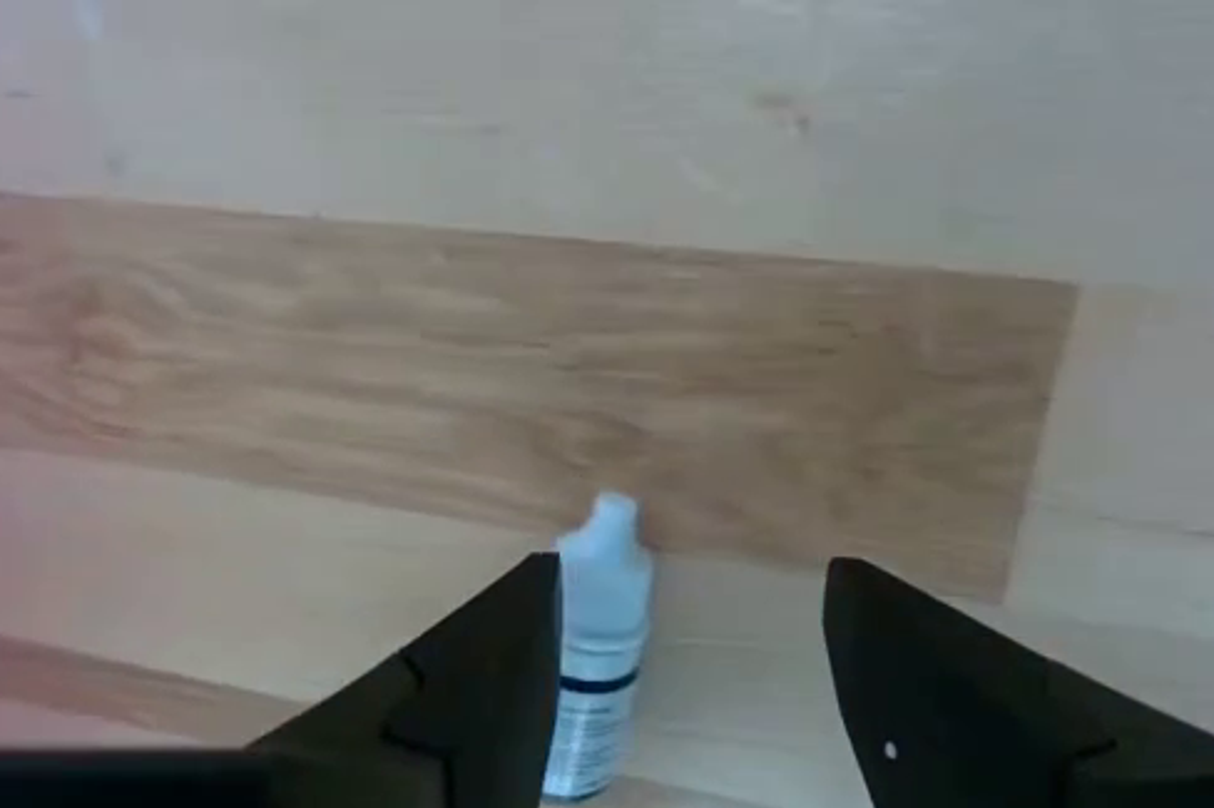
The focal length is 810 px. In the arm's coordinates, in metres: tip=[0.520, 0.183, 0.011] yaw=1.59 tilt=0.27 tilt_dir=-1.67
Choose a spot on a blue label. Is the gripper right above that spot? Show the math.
Blue label: pixel (598, 652)
Where the gripper would land: (719, 540)
Gap right in the image ≈ -0.014 m
Gap up in the image ≈ -0.014 m
Image right, in the arm's axes = (cos(yaw), sin(yaw)) = (cos(1.59), sin(1.59)) = (-0.019, 1.000)
Image up, in the arm's axes = (-sin(yaw), cos(yaw)) = (-1.000, -0.019)
Move = gap right × image right + gap up × image up = -0.014 × (-0.019, 1.000) + (-0.014) × (-1.000, -0.019) = (0.014, -0.014) m
New position = tip + move = (0.520, 0.183) + (0.014, -0.014) = (0.534, 0.169) m
Distance to move = √(0.014² + (-0.014)²) = 0.01980 m
Lined up (within 0.02 m)? 0.01980 < 0.02, so yes
